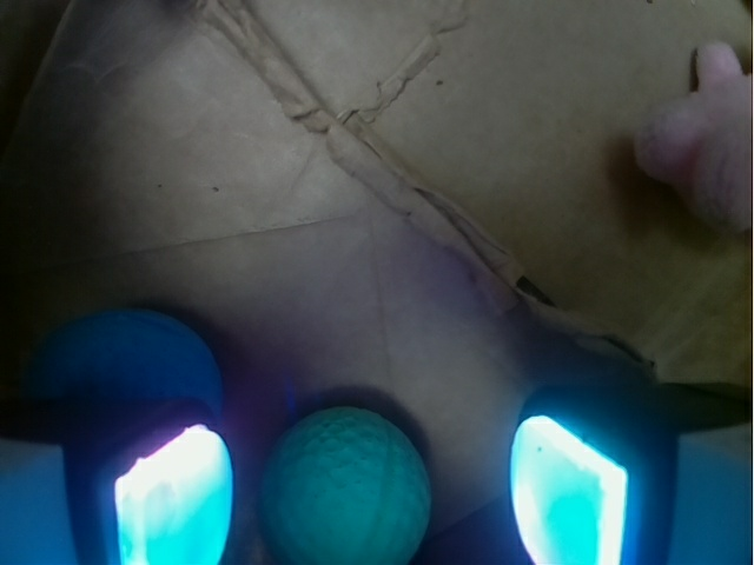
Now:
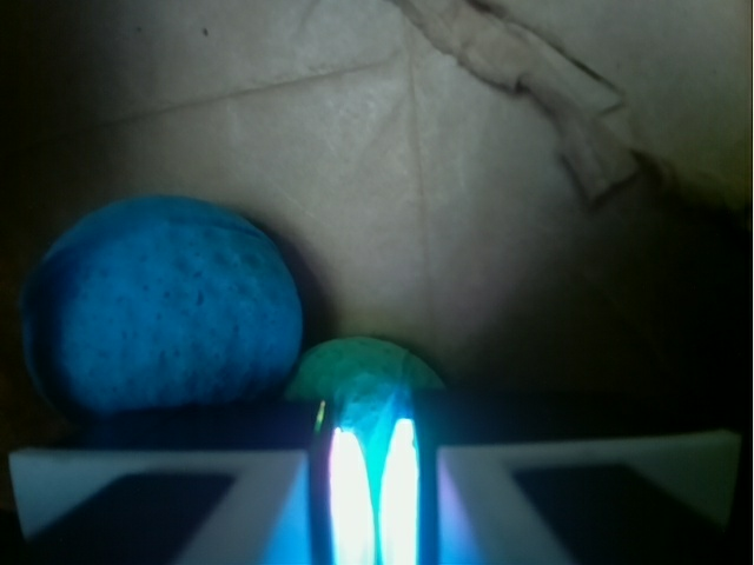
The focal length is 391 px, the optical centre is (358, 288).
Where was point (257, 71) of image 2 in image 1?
[258, 219]
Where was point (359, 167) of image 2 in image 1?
[337, 285]
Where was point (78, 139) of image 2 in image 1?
[99, 260]
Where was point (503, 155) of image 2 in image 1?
[433, 277]
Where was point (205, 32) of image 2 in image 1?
[216, 191]
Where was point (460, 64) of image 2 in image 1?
[405, 221]
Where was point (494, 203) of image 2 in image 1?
[428, 306]
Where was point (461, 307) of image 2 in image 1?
[410, 372]
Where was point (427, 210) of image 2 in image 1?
[384, 311]
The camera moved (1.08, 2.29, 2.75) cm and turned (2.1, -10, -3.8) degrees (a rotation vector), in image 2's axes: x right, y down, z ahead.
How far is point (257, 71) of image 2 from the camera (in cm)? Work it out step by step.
In image 1: (258, 219)
Lens distortion: small
Corrected for the turn = (258, 219) rotated by (-2.1, 10, 3.8) degrees = (333, 231)
Disparity in y = 231 - 71 = 160 px
Pixels from centre = 231 - 288 = -57 px
Depth = (focal length * move down - pixels from centre * move ahead) / disparity = (391 * 2.29 - (-57) * 2.75) / 160 = (895.39 - (-156.75)) / 160 = 1052.14 / 160 = 6.6 cm
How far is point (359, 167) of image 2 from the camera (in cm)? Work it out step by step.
In image 1: (337, 285)
Lens distortion: small
Corrected for the turn = (337, 285) rotated by (-2.1, 10, 3.8) degrees = (405, 300)
Disparity in y = 300 - 167 = 133 px
Pixels from centre = 300 - 288 = 12 px
Depth = (focal length * move down - pixels from centre * move ahead) / disparity = (391 * 2.29 - 12 * 2.75) / 133 = (895.39 - 33) / 133 = 862.39 / 133 = 6.5 cm
